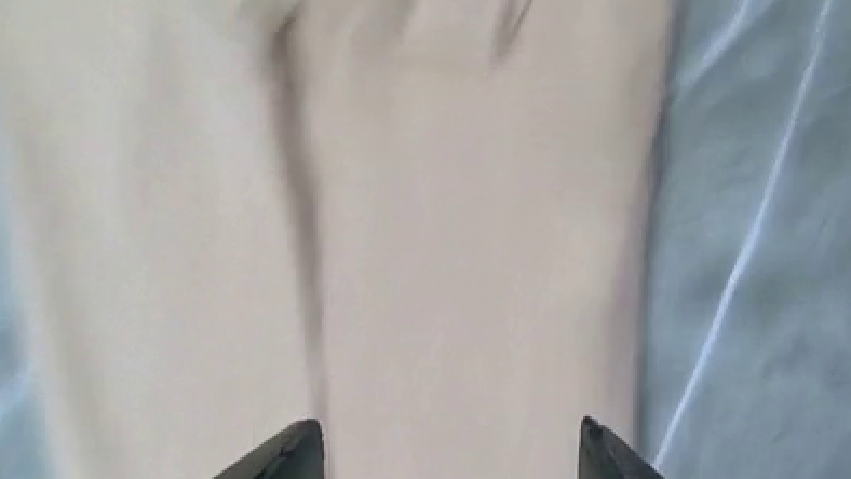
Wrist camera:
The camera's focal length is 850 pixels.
In this image, the tan cloth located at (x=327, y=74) sits on the gripper's left.
The fingertips would come level with the tan cloth after a forward move of 0.144m.
